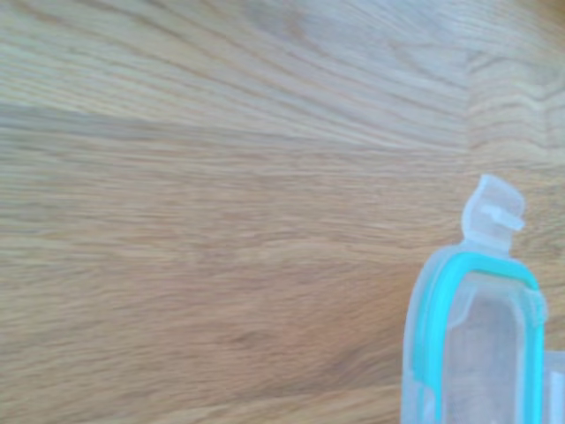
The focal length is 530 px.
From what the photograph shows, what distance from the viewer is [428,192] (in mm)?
237

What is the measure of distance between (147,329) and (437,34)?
0.18 meters

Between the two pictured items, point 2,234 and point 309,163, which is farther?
point 309,163

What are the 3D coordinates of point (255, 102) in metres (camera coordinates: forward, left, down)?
(0.204, 0.013, -0.043)

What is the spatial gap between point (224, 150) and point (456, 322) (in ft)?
0.41

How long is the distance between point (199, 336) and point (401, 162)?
11.3cm

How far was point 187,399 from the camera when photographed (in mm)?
186

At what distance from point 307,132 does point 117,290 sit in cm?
9.4

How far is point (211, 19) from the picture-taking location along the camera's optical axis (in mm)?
199

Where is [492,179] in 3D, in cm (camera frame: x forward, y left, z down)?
(25.4, -9.6, -1.7)

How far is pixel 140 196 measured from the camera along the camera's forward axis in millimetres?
184

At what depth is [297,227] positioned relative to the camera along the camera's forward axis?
20.8cm

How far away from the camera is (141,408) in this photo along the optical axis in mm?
180

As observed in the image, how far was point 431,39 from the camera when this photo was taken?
244mm

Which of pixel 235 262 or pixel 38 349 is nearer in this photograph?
pixel 38 349

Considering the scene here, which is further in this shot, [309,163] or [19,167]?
[309,163]

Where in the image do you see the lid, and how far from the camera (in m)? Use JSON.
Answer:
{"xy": [477, 336], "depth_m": 0.236}

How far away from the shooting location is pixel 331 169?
21.7cm
